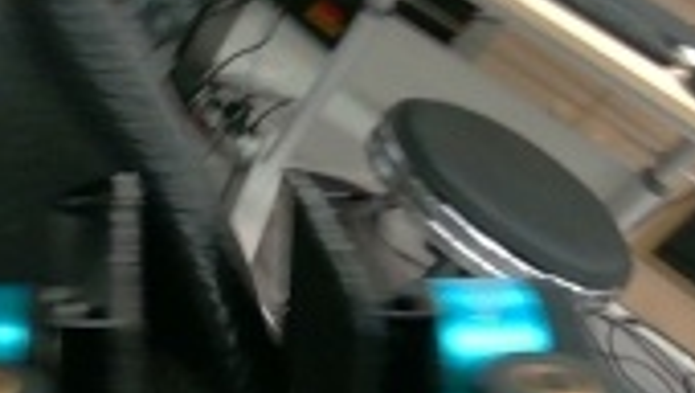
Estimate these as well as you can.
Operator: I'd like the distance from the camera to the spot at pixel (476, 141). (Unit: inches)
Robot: 41.8 inches
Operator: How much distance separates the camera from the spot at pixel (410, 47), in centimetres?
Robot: 166.8 centimetres
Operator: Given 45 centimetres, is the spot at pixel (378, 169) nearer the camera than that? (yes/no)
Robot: no
